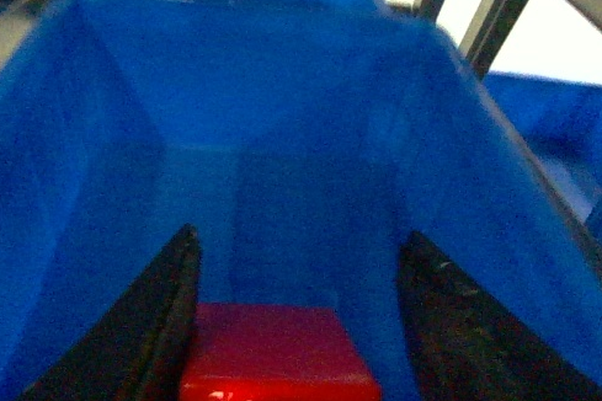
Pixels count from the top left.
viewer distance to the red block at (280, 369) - 77 millimetres.
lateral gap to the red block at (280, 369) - Left: 4 millimetres.
